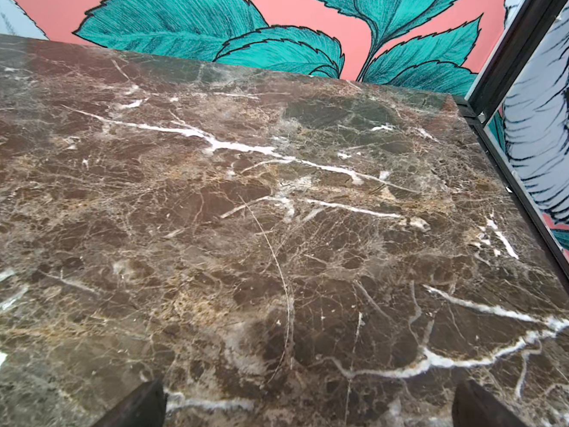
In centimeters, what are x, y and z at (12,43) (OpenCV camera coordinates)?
(-29.0, -17.1, 34.9)

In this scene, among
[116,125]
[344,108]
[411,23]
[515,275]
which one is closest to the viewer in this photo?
[515,275]

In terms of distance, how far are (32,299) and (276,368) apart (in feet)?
0.47

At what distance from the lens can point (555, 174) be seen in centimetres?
30.2

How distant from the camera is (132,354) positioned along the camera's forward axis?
159 millimetres

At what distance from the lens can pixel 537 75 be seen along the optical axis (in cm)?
33.9

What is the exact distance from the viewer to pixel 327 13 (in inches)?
14.31

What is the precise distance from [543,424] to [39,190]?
35.4 centimetres

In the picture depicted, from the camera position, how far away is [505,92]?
1.249ft

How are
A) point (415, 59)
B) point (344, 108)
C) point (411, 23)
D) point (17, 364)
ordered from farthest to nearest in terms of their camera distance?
1. point (415, 59)
2. point (411, 23)
3. point (344, 108)
4. point (17, 364)

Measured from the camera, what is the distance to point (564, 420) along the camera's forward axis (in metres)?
0.15

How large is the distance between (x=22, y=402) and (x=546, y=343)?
0.30 metres

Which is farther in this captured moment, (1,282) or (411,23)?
(411,23)

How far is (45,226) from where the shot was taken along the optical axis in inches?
8.12

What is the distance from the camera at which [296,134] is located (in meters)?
0.29

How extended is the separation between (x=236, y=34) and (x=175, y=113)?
0.16 m

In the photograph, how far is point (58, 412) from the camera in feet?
0.46

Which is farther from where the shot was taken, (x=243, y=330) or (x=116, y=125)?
(x=116, y=125)

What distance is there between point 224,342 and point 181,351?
0.02 meters

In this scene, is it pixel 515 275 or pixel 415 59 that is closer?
pixel 515 275

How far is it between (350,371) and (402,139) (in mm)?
232

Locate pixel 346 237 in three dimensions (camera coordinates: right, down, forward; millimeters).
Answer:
(48, 18, 217)

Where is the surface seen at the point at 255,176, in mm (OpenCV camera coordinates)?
(-23, -28, 251)
